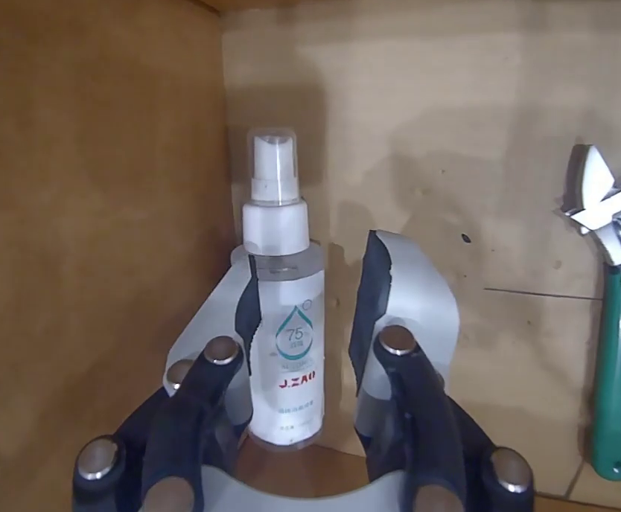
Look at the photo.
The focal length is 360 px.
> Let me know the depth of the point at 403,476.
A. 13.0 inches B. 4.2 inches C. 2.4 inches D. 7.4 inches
C
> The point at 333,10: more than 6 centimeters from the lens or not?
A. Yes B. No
A
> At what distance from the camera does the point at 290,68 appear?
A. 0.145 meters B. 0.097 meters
A
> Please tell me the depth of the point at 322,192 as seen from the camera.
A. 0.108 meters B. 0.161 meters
B
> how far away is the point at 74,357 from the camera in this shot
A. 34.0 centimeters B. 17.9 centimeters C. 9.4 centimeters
C
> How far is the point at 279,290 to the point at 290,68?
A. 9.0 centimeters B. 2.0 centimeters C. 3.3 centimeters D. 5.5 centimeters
A
